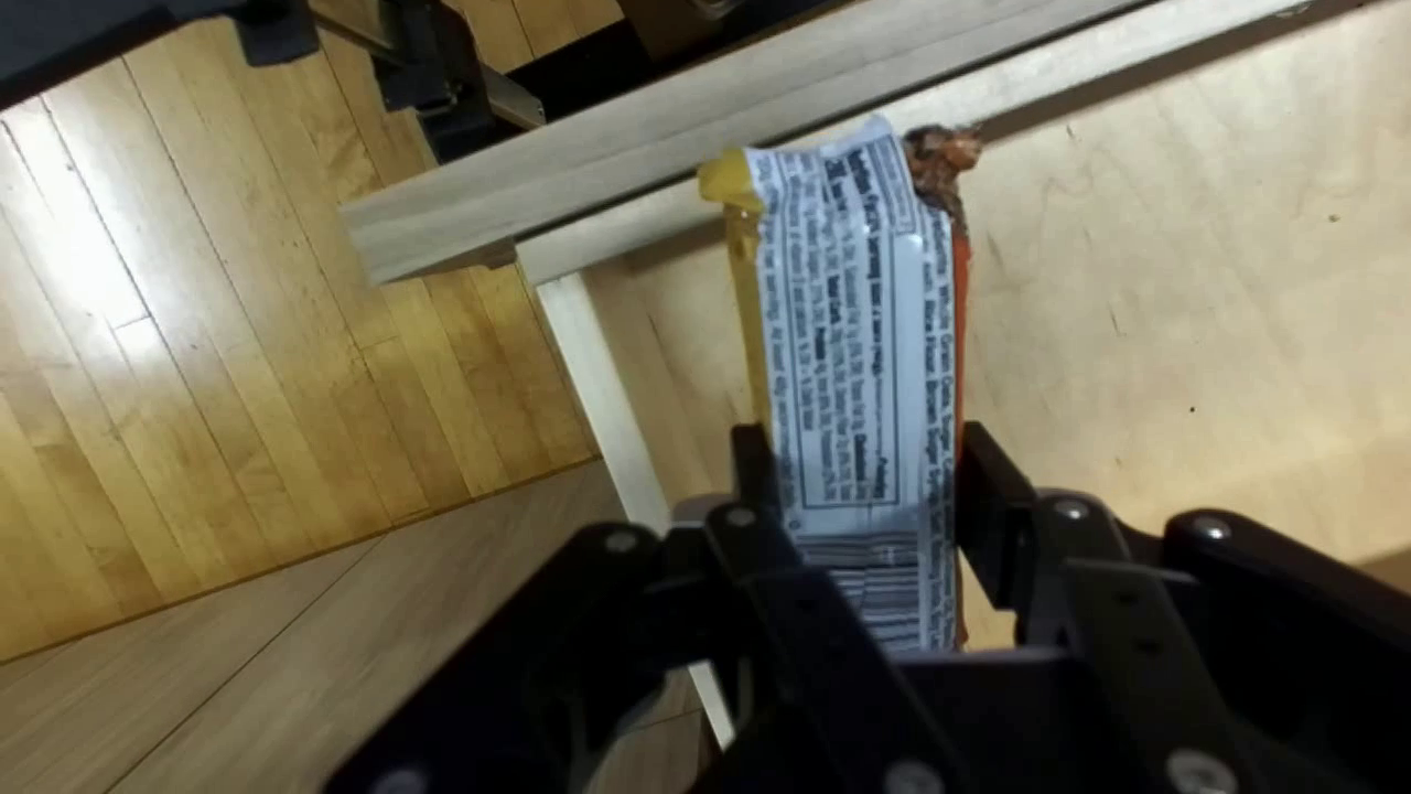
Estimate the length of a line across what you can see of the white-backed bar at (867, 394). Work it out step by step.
Physical size ≈ 3.6 cm
Edges: (761, 421), (959, 371)
Apparent size = √((959 - 761)² + (421 - 371)²) = 204 px
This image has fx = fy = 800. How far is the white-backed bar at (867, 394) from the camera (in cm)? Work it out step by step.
Distance = focal length × physical size / apparent size = 800 × 3.6 / 204 = 14.1 cm
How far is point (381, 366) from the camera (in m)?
1.030
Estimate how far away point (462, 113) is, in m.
0.288
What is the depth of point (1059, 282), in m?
0.292
